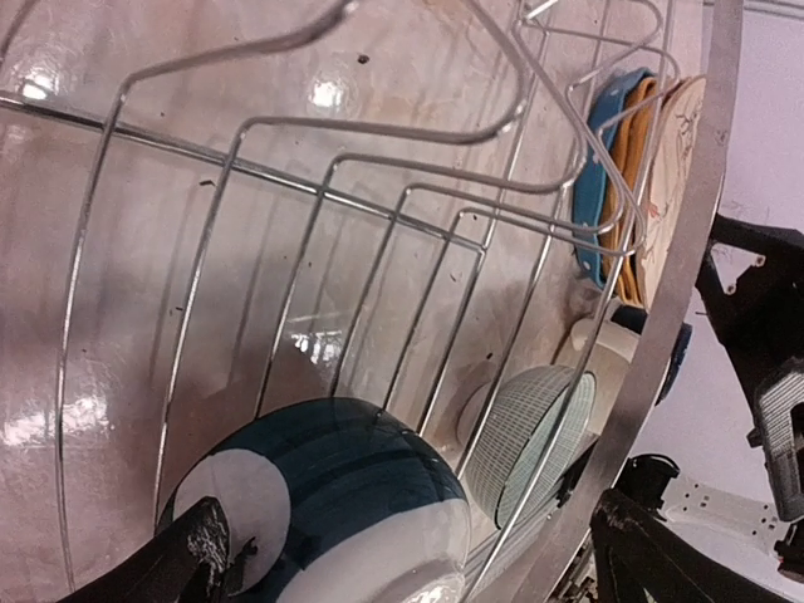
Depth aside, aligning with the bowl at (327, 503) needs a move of 0.020 meters left and 0.000 meters up.
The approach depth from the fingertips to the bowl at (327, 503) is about 0.005 meters.
